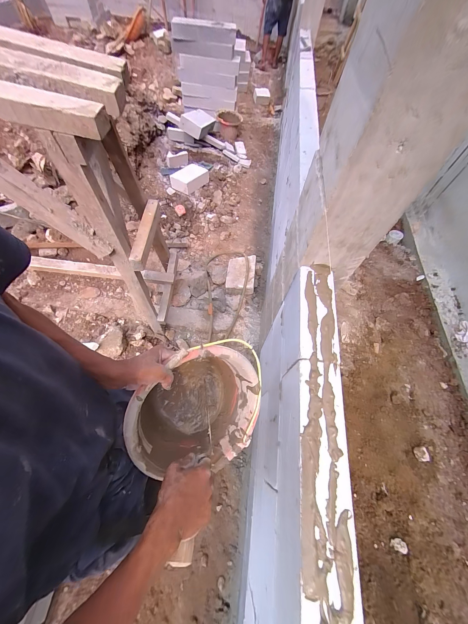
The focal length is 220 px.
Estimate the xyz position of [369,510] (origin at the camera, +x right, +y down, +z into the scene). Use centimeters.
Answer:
(62.4, 91.5, 102.6)

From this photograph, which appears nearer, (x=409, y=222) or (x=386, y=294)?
(x=386, y=294)

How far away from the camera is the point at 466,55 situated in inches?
11.93

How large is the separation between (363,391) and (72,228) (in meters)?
1.552

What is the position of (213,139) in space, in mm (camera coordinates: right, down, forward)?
(-180, -1523, 1990)

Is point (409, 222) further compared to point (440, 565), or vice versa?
point (409, 222)

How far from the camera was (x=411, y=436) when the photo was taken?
1185 mm

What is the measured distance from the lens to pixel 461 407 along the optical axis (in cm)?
122.9

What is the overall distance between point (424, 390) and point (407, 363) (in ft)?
0.531

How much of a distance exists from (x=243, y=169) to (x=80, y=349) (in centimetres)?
221.6

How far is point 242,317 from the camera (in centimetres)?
149.1

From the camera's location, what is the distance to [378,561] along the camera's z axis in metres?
0.942

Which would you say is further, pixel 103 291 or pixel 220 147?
pixel 220 147

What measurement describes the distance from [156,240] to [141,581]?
47.79 inches

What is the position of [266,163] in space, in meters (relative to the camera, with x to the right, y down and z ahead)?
(0.309, -1.402, 2.130)

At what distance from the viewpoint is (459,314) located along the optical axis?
1.451 meters

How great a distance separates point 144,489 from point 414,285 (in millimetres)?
1931

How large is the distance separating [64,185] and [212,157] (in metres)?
1.196

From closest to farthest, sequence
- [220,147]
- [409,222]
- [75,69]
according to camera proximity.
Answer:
[75,69] → [409,222] → [220,147]

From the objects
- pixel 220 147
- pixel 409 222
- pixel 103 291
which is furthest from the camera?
pixel 220 147

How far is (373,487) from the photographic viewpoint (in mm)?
1058

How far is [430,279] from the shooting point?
1.606 m

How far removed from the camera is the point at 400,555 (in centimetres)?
94.9
